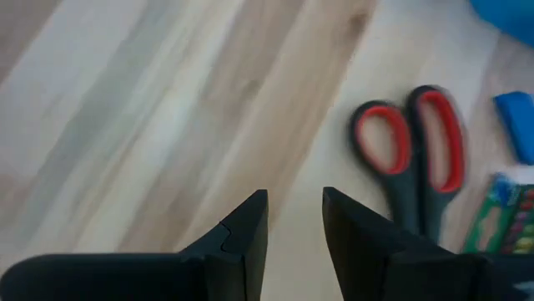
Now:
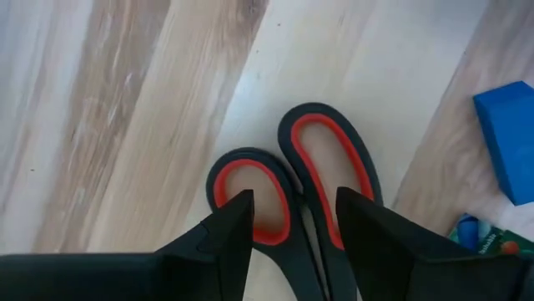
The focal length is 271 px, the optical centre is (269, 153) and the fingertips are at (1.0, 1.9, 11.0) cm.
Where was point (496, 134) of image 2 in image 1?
[512, 118]
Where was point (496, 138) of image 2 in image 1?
[513, 121]
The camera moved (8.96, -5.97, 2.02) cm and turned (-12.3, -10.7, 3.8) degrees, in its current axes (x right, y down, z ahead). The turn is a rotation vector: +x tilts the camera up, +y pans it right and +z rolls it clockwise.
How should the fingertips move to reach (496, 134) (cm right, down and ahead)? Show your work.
Match in image 1: (512, 118)
Lens distortion: small
Without the rotation = (512, 118) rotated by (12.3, 10.7, -3.8) degrees = (641, 16)
Shift in x = 641 - 496 = 145 px
Pixels from centre = 641 - 269 = 372 px
Depth = (focal length * move right - pixels from centre * move ahead) / shift = (271 * 8.96 - 372 * 2.02) / 145 = (2428.16 - 751.44) / 145 = 1676.72 / 145 = 11.6 cm
Right of the camera = (x - centre x) * depth / focal length = (496 - 269) * 11.6 / 271 = 9.7 cm
Down from the camera = (y - centre y) * depth / focal length = (134 - 153) * 11.6 / 271 = -0.8 cm
Offset = (right, down, depth) - fingertips = (9.7, -0.8, 11.6) - (1.0, 1.9, 11.0) = (8.7, -2.7, 0.6) cm
Would the fingertips close on that exact spot? no
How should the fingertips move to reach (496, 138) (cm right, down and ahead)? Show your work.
Match in image 1: (513, 121)
Lens distortion: small
Without the rotation = (513, 121) rotated by (12.3, 10.7, -3.8) degrees = (642, 20)
Shift in x = 642 - 496 = 146 px
Pixels from centre = 642 - 269 = 373 px
Depth = (focal length * move right - pixels from centre * move ahead) / shift = (271 * 8.96 - 373 * 2.02) / 146 = (2428.16 - 753.46) / 146 = 1674.7 / 146 = 11.5 cm
Right of the camera ~ 9.8 cm
Down from the camera ~ -0.6 cm
Offset = (right, down, depth) - fingertips = (9.8, -0.6, 11.5) - (1.0, 1.9, 11.0) = (8.8, -2.5, 0.5) cm
Would the fingertips close on that exact spot? no
